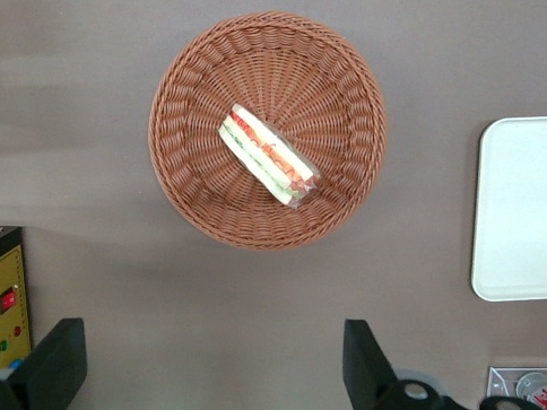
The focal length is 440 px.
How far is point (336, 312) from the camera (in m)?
0.648
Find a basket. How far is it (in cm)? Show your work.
Position in the image: (192, 191)
Edge pixels: (148, 130), (385, 130)
Size in pixels = 385 − 148 = 237 px
True size ≈ 29.1 cm
Distance = focal length × true size / size in pixels = 440 × 29.1 / 237 = 54.0 cm
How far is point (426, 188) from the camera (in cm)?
61.0
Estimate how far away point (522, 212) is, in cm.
61.6
